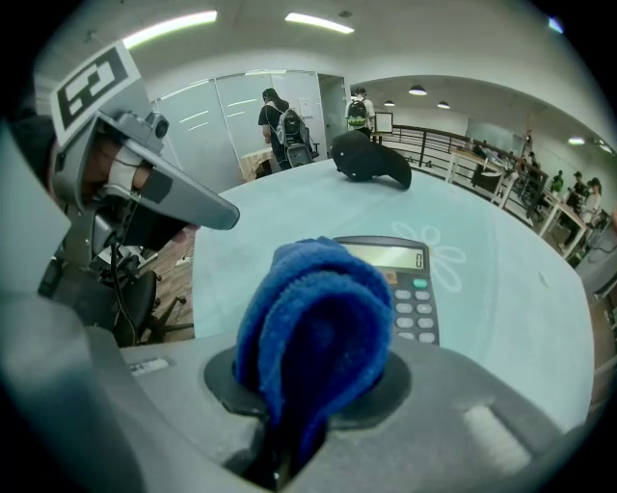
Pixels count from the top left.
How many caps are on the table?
Just one
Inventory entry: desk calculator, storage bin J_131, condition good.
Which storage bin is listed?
J_131
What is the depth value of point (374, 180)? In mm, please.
399 millimeters
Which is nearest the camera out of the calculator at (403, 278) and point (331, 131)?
the calculator at (403, 278)
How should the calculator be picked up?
Grip it gently by its side edges, keeping clear of the keys and screen.
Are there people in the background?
Yes, several people can be seen in the room.
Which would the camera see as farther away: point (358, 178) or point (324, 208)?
point (358, 178)
